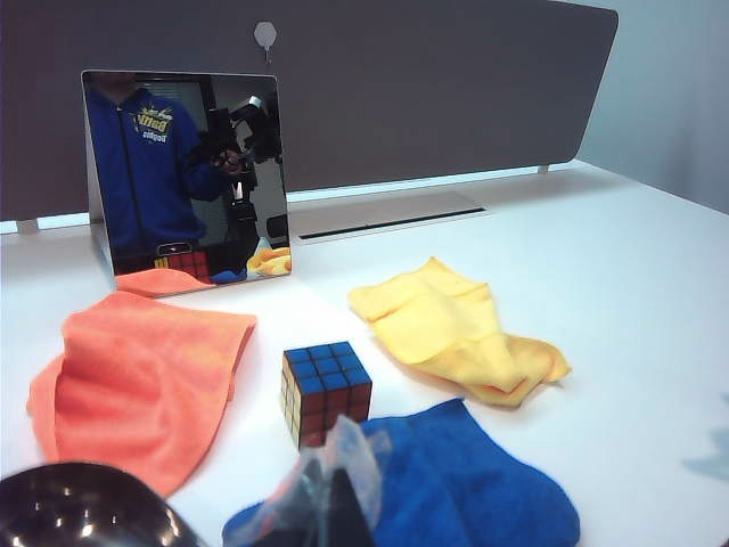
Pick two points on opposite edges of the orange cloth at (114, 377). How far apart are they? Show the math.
Actual span ≈ 13.5 cm
Endpoints: (55, 359), (223, 410)
Apparent span = √((223 − 55)² + (410 − 359)²) = 176 px
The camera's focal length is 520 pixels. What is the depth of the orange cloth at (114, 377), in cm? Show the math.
Depth = focal length × actual span / apparent span = 520 × 13.5 / 176 = 39.9 cm
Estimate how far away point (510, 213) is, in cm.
93.2
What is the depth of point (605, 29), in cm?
106.2
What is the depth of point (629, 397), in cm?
50.8
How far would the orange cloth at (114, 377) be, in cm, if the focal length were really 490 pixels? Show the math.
Depth = focal length × actual span / apparent span = 490 × 13.5 / 176 = 37.6 cm
